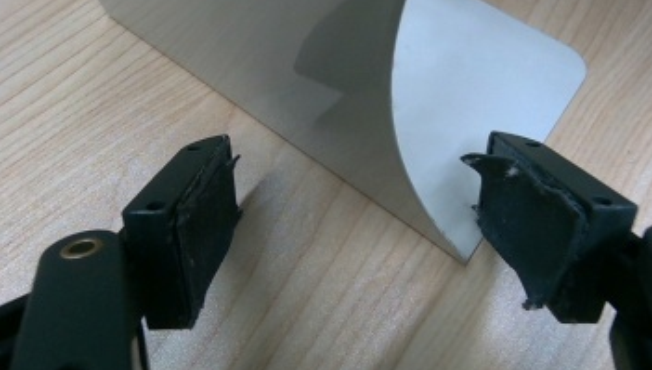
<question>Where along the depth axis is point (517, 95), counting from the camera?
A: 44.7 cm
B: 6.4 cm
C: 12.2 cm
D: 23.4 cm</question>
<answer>C</answer>
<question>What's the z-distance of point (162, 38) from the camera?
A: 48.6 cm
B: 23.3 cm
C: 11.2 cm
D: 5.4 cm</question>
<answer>C</answer>
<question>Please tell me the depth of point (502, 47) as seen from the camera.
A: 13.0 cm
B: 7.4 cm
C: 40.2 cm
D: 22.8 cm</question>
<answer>A</answer>
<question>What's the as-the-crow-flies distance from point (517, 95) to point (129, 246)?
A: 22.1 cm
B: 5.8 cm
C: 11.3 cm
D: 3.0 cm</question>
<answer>C</answer>
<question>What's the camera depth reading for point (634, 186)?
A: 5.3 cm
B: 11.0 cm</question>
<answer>B</answer>
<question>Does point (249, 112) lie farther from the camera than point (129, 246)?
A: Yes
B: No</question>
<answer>A</answer>
